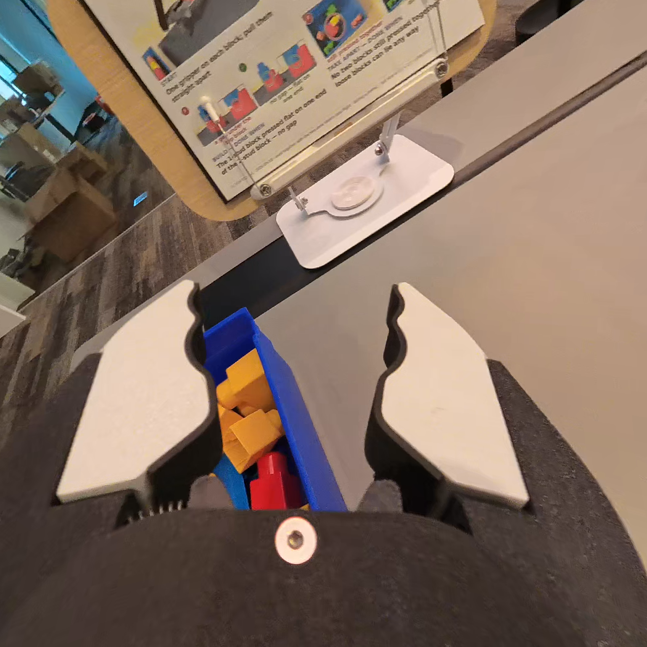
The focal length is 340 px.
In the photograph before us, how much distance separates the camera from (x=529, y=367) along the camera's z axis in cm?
28.6

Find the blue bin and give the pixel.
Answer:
(291,402)

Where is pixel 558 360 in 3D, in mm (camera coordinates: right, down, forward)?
(182, 27, 281)

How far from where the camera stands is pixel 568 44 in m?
0.453

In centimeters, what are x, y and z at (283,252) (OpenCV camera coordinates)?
(-6.0, -10.5, 48.1)

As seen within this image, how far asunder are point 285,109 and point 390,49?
10.6 cm

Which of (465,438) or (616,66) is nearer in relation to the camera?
(465,438)

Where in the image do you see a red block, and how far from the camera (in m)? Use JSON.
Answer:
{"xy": [274, 480], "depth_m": 0.284}

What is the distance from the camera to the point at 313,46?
0.924ft

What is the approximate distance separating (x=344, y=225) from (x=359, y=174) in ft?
0.315

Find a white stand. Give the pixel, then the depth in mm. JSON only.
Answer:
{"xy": [368, 205], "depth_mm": 444}

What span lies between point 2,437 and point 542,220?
2663 mm

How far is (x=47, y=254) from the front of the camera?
3.197 metres

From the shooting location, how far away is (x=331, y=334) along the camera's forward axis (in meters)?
0.376

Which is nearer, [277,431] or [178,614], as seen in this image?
[178,614]

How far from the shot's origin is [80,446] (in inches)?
2.52

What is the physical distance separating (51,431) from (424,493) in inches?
2.96

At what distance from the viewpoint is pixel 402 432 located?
0.239 feet

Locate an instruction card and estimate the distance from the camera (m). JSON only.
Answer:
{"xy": [267, 30], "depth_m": 0.270}

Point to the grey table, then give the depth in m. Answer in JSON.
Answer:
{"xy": [529, 336], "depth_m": 0.297}

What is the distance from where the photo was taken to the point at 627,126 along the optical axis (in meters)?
0.356

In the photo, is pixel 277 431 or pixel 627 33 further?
pixel 627 33
